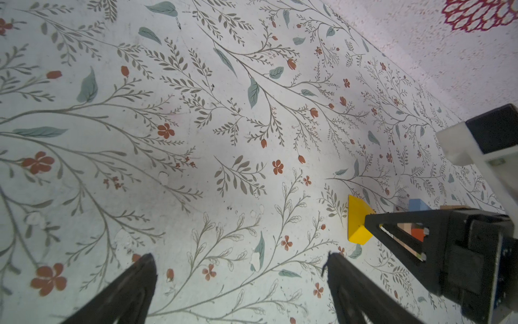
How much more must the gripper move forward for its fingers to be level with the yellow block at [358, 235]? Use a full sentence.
The along-axis distance from the fingertips to the yellow block at [358, 235] works out to 10.8 cm.
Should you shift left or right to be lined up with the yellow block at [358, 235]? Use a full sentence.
To grasp the yellow block at [358, 235], the jaws have to slide right.
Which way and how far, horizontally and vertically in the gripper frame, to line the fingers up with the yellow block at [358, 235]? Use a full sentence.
The alignment correction needed for the yellow block at [358, 235] in gripper coordinates is 15.3 cm to the right and 10.2 cm down.
